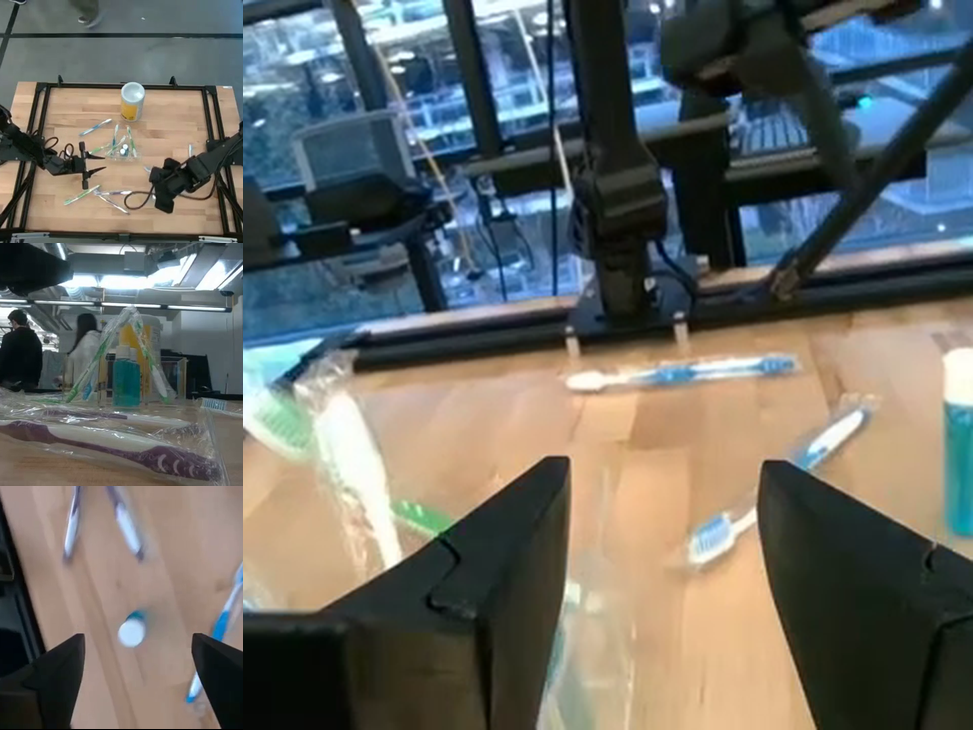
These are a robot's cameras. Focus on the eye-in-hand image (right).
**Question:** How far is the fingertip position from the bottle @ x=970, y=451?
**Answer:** Approx. 259 mm.

